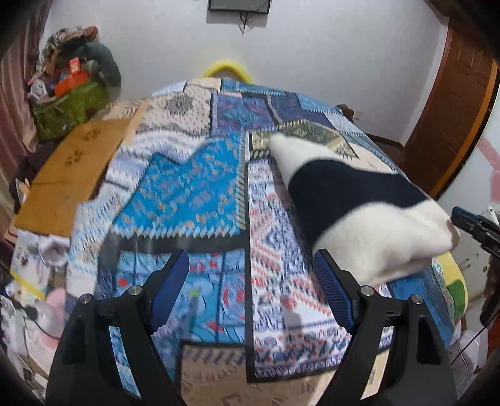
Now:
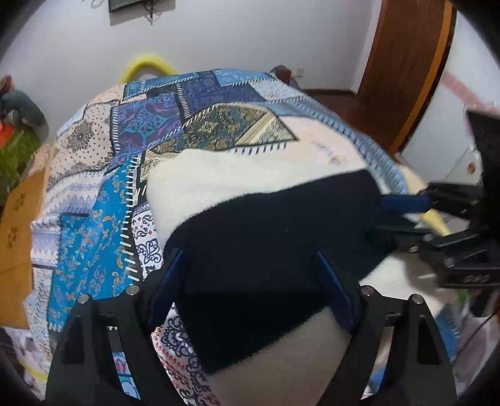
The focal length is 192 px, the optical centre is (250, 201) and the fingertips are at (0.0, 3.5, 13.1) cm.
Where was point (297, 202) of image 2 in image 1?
[363, 177]
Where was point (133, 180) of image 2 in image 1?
[246, 145]
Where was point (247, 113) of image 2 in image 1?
[327, 132]
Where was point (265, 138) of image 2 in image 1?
[339, 150]
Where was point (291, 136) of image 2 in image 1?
[354, 154]
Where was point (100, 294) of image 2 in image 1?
[203, 209]
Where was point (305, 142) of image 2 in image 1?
[363, 160]
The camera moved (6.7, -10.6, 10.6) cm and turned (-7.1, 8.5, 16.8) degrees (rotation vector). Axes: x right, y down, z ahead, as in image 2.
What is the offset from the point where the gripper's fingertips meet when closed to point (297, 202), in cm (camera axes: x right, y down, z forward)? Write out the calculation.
Same point in image 1: (363, 177)
Lens distortion: too large to triangulate
Depth by eye: about 15.0 cm
Right of the camera: about 3.8 cm
Down from the camera: about 0.0 cm
From the fingertips = (right, down, depth) - fingertips = (3.8, 0.0, 15.0) - (0.0, 3.5, 13.1) = (3.8, -3.5, 1.9) cm
If I closed now, would that point be between the fingertips? no
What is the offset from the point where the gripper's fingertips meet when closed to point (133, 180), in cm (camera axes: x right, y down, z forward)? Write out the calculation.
Same point in image 1: (246, 145)
Lens distortion: too large to triangulate
Depth by eye: about 23.2 cm
Right of the camera: about -16.3 cm
Down from the camera: about -2.9 cm
From the fingertips = (right, down, depth) - fingertips = (-16.3, -2.9, 23.2) - (0.0, 3.5, 13.1) = (-16.3, -6.4, 10.1) cm
If I closed now, would that point be between the fingertips? no
